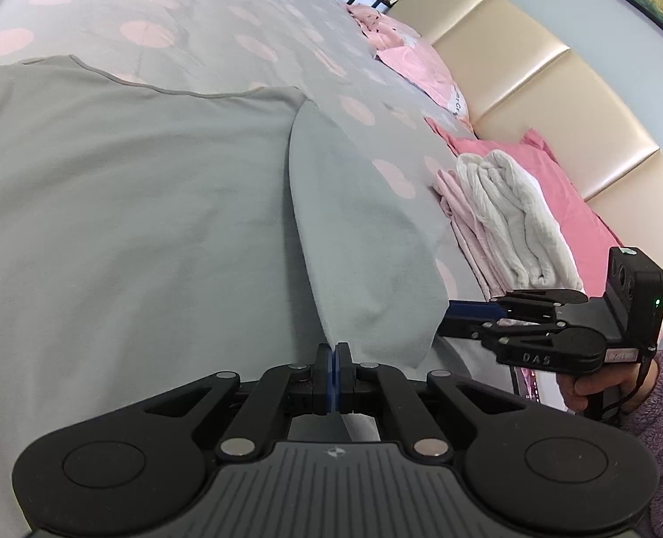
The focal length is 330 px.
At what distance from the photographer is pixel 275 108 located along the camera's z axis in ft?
1.018

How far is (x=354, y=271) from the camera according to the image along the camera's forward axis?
222mm

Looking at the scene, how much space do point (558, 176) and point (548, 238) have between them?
0.536m

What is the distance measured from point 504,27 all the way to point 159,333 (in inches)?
56.62

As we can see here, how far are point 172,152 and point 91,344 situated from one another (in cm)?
14.6

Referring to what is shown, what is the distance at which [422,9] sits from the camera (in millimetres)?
1164

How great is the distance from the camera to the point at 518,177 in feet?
1.199

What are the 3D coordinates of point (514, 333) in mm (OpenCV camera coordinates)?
(136, 48, 215)

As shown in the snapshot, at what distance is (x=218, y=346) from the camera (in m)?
0.167

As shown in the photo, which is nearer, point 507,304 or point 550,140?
point 507,304

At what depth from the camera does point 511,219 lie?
0.385 metres

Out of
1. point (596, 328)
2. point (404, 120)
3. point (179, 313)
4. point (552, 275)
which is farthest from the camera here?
point (404, 120)

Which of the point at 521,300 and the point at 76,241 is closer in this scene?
the point at 76,241

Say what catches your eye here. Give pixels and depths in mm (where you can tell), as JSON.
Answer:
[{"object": "beige headboard", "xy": [554, 88], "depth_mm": 781}, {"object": "grey shirt", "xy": [135, 221], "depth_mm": 167}, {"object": "purple sleeve", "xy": [660, 419]}]

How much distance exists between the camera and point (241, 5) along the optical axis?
46.7 cm

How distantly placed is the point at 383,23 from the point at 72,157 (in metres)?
1.184

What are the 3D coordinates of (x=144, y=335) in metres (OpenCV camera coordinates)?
(-0.093, 0.033, 0.143)

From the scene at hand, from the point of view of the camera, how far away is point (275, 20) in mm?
507
